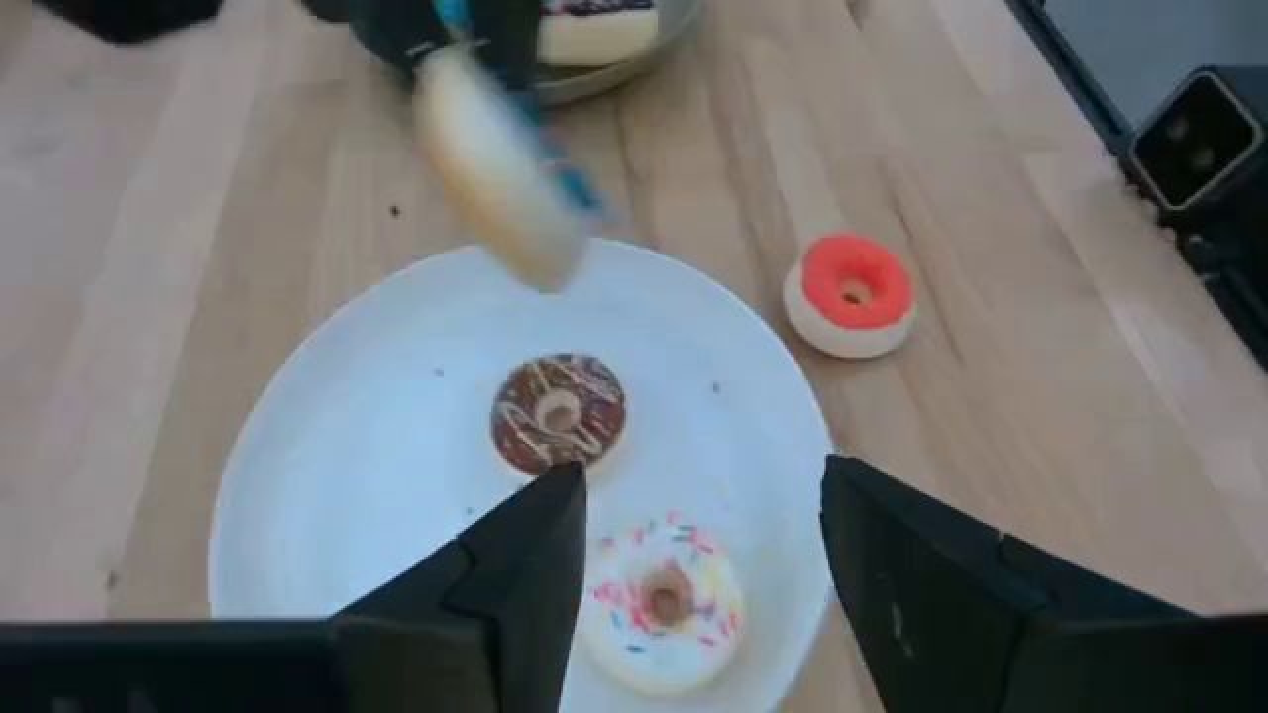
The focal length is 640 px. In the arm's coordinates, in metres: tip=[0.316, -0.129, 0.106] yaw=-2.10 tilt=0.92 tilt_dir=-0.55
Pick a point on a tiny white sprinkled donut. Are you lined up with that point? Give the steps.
Tiny white sprinkled donut: at (662, 603)
Where the gripper would land if lowered vertically: (667, 598)
Gap right in the picture ≈ -0.001 m
Gap up in the picture ≈ -0.001 m
Picture right, in the arm's axes = (cos(yaw), sin(yaw)) = (cos(-2.10), sin(-2.10)) = (-0.505, -0.863)
Picture up, in the arm's axes = (-sin(yaw), cos(yaw)) = (0.863, -0.505)
Move = gap right × picture right + gap up × picture up = -0.001 × (-0.505, -0.863) + (-0.001) × (0.863, -0.505) = (0.000, 0.001) m
Target = tip + move = (0.316, -0.129) + (0.000, 0.001) = (0.316, -0.128) m
Length of the move = √(0.000² + 0.001²) = 0.001 m
Lined up (within 0.02 m)? 0.001 < 0.02, so yes
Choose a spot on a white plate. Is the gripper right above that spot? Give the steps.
White plate: at (367, 472)
Where the gripper would land if lowered vertically: (667, 598)
Gap right in the picture ≈ -0.102 m
Gap up in the picture ≈ 0.046 m
Picture right, in the arm's axes = (cos(yaw), sin(yaw)) = (cos(-2.10), sin(-2.10)) = (-0.505, -0.863)
Picture up, in the arm's axes = (-sin(yaw), cos(yaw)) = (0.863, -0.505)
Move = gap right × picture right + gap up × picture up = -0.102 × (-0.505, -0.863) + 0.046 × (0.863, -0.505) = (0.091, 0.065) m
Target = tip + move = (0.316, -0.129) + (0.091, 0.065) = (0.407, -0.064) m
Length of the move = √(0.091² + 0.065²) = 0.112 m
Lined up (within 0.02 m)? 0.112 ≥ 0.02, so no
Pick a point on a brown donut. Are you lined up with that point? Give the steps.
Brown donut: at (561, 395)
Where the gripper would land if lowered vertically: (667, 598)
Gap right in the picture ≈ -0.034 m
Gap up in the picture ≈ 0.067 m
Picture right, in the arm's axes = (cos(yaw), sin(yaw)) = (cos(-2.10), sin(-2.10)) = (-0.505, -0.863)
Picture up, in the arm's axes = (-sin(yaw), cos(yaw)) = (0.863, -0.505)
Move = gap right × picture right + gap up × picture up = -0.034 × (-0.505, -0.863) + 0.067 × (0.863, -0.505) = (0.075, -0.004) m
Target = tip + move = (0.316, -0.129) + (0.075, -0.004) = (0.391, -0.133) m
Length of the move = √(0.075² + (-0.004)²) = 0.075 m
Lined up (within 0.02 m)? 0.075 ≥ 0.02, so no
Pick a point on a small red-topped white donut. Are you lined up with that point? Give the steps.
Small red-topped white donut: at (846, 286)
Where the gripper would land if lowered vertically: (667, 598)
Gap right in the picture ≈ 0.072 m
Gap up in the picture ≈ 0.116 m
Picture right, in the arm's axes = (cos(yaw), sin(yaw)) = (cos(-2.10), sin(-2.10)) = (-0.505, -0.863)
Picture up, in the arm's axes = (-sin(yaw), cos(yaw)) = (0.863, -0.505)
Move = gap right × picture right + gap up × picture up = 0.072 × (-0.505, -0.863) + 0.116 × (0.863, -0.505) = (0.064, -0.121) m
Target = tip + move = (0.316, -0.129) + (0.064, -0.121) = (0.380, -0.250) m
Length of the move = √(0.064² + (-0.121)²) = 0.137 m
Lined up (within 0.02 m)? 0.137 ≥ 0.02, so no
